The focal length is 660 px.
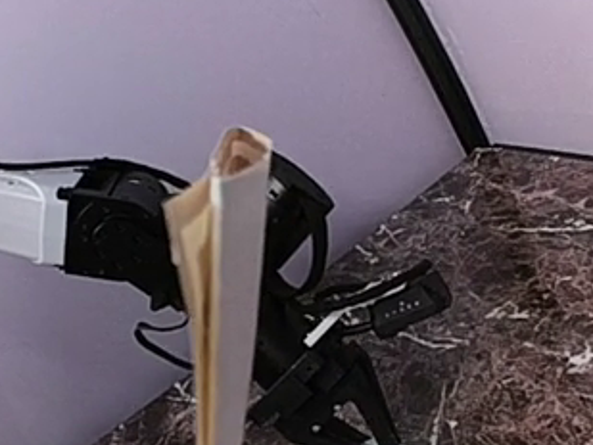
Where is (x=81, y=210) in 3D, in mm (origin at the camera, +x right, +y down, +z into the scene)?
(-134, -8, 395)

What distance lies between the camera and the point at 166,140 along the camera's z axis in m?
0.76

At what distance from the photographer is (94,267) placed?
0.41 metres

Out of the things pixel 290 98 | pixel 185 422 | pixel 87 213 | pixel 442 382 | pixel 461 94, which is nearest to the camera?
pixel 87 213

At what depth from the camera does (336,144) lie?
85.5 cm

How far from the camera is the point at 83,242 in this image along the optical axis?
40.1 centimetres

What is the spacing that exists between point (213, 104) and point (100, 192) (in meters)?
0.40

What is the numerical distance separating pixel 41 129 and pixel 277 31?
31.2 cm

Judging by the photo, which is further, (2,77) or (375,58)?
(375,58)

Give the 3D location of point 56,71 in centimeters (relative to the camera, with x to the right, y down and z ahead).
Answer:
(-26.8, -17.4, 69.9)

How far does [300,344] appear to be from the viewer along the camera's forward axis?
0.42m

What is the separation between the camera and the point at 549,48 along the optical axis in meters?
0.70

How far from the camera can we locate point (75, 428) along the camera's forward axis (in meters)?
0.77

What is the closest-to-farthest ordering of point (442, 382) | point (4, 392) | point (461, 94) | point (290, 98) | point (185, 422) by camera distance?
1. point (442, 382)
2. point (185, 422)
3. point (4, 392)
4. point (290, 98)
5. point (461, 94)

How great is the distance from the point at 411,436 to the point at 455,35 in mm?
543

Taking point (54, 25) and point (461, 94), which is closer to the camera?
point (54, 25)

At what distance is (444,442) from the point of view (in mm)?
474

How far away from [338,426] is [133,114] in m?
0.46

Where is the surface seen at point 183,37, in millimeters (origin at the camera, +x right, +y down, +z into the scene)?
(-130, -220, 752)

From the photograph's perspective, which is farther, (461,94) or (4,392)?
(461,94)

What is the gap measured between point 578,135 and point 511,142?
14.0 cm

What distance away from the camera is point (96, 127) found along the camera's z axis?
2.387 feet

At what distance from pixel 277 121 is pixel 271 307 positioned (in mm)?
429
